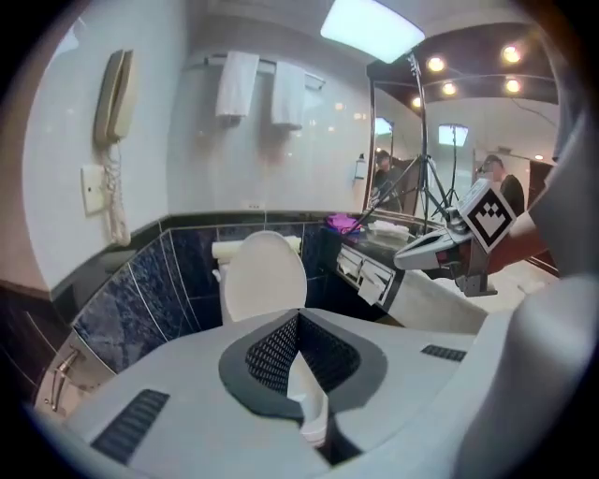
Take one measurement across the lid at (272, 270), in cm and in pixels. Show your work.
Actual span ≈ 32.5 cm
Edges: (225, 281), (302, 264)
Apparent span = √((302 − 225)² + (281 − 264)²) = 79 px
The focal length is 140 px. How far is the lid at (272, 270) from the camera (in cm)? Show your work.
Depth = focal length × actual span ÷ apparent span = 140 × 32.5 ÷ 79 = 57.6 cm
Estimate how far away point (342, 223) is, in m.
0.80
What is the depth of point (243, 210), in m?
0.65
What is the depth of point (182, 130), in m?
0.42
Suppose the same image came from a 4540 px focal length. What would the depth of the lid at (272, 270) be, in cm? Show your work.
Depth = focal length × actual span ÷ apparent span = 4540 × 32.5 ÷ 79 = 1867.7 cm
